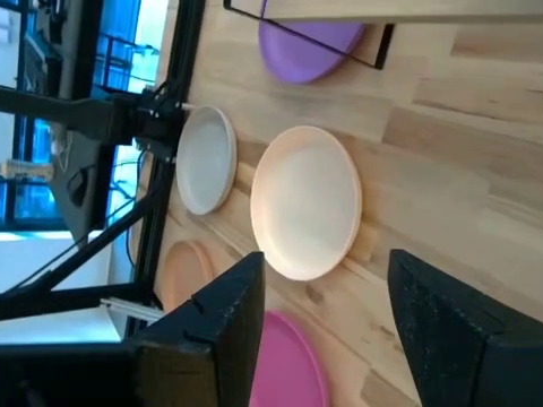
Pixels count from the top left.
Looking through the camera, the surface at (x=0, y=237) is about 333.3cm away.
From the lens, the surface at (x=406, y=185) is about 35.6cm away.
Of the pair the surface at (x=68, y=42) and the surface at (x=428, y=173), the one farther out is the surface at (x=68, y=42).
From the camera's viewpoint, the farther of the surface at (x=320, y=315) and the surface at (x=188, y=87) is the surface at (x=188, y=87).
Measured from the camera, the surface at (x=290, y=78) is 47.0cm away.
Taking depth into account, the surface at (x=320, y=315) and the surface at (x=290, y=78) are 30.0cm apart.
